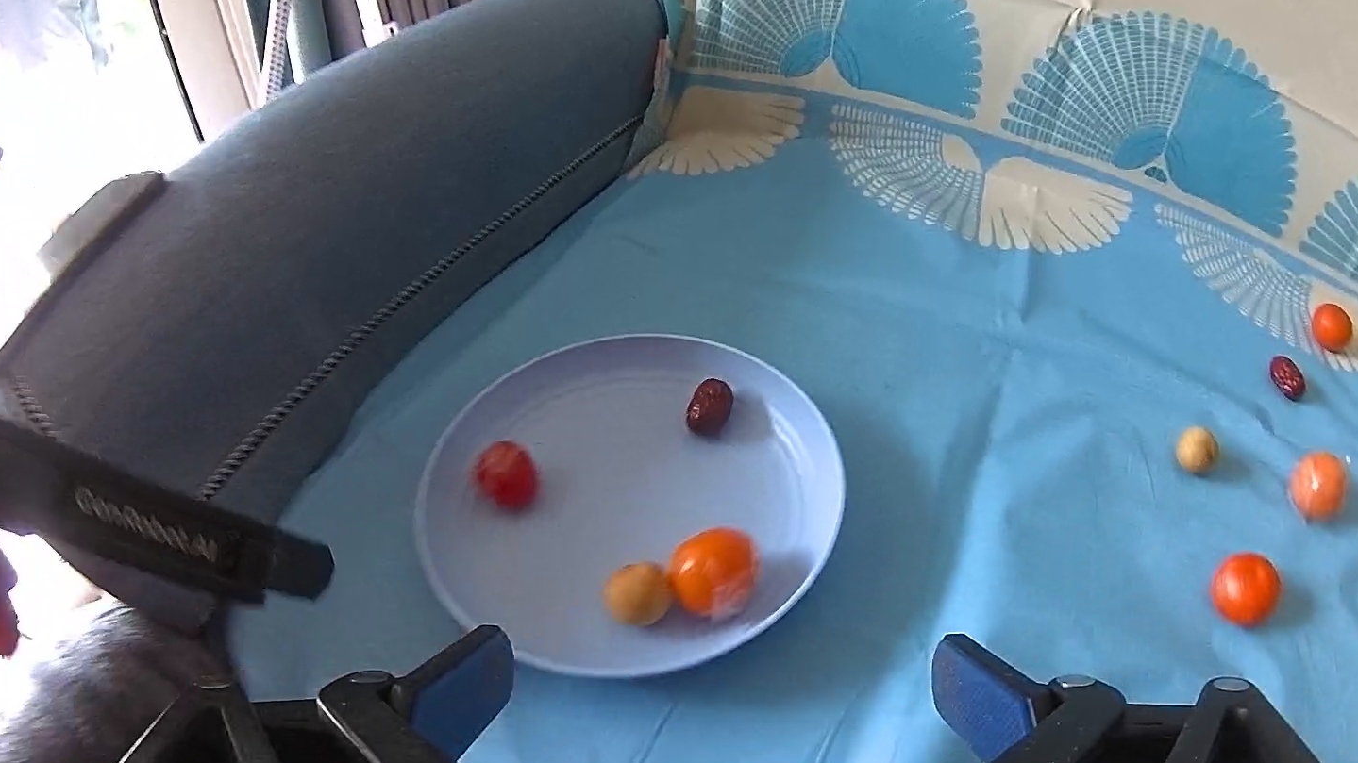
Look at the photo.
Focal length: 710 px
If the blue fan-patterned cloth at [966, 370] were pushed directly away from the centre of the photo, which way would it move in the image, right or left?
right
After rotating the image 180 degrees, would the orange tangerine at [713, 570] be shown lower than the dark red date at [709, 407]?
no
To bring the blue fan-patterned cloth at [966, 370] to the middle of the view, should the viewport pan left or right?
right
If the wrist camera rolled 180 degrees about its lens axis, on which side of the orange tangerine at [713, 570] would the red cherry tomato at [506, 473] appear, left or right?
right
